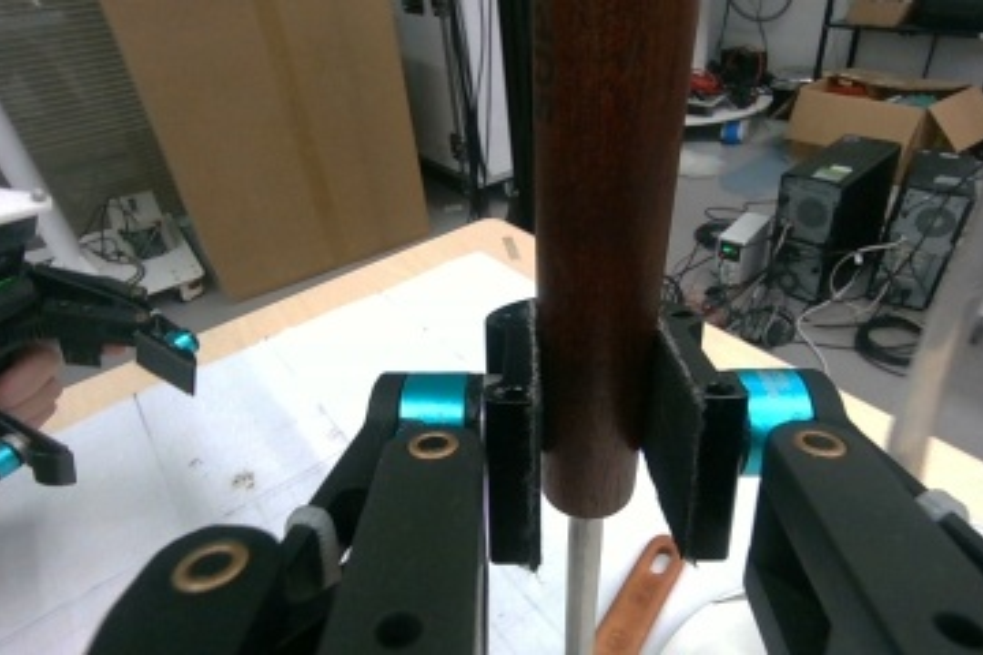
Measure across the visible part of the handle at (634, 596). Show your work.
True size ≈ 2.3 cm
Endpoints: (621, 589), (660, 609)
Apparent size = √((660 − 621)² + (609 − 589)²) = 44 px
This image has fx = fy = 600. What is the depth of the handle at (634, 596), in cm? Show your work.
Distance = focal length × true size / apparent size = 600 × 2.3 / 44 = 31.4 cm
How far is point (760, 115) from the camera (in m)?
3.14
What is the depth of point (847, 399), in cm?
47.9
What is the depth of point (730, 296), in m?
1.75
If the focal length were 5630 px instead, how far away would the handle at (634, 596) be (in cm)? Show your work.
Distance = focal length × true size / apparent size = 5630 × 2.3 / 44 = 294.3 cm
